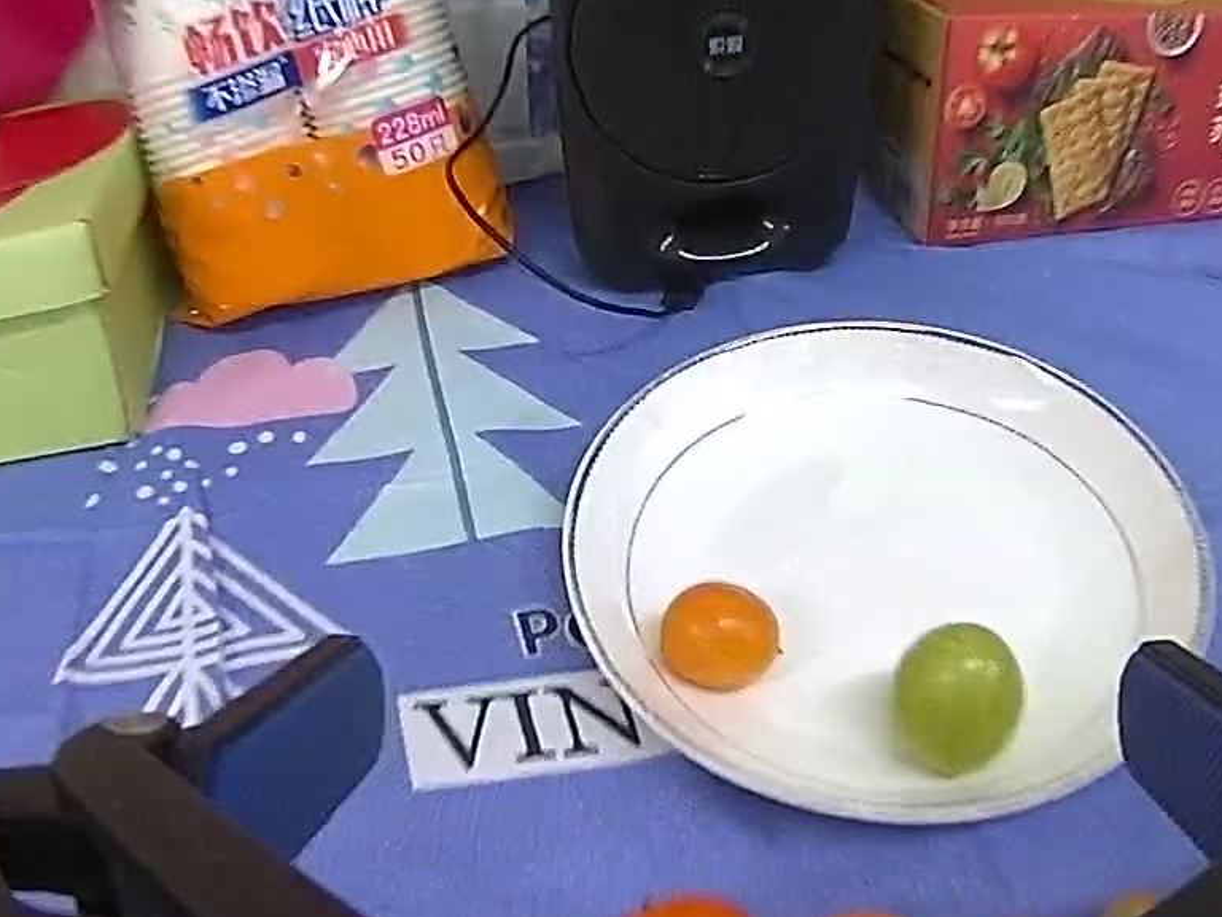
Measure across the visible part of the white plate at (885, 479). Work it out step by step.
Physical size: about 19.7 cm
Edge pixels: (565, 573), (1208, 573)
Size in pixels = 1208 - 565 = 643 px
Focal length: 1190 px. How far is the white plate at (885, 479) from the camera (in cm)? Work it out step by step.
Depth = focal length * physical size / size in pixels = 1190 * 19.7 / 643 = 36.5 cm
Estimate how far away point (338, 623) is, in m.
0.345
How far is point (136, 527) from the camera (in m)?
0.367
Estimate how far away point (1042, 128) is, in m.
0.502
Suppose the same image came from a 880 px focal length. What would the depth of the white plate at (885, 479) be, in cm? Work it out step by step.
Depth = focal length * physical size / size in pixels = 880 * 19.7 / 643 = 27.0 cm
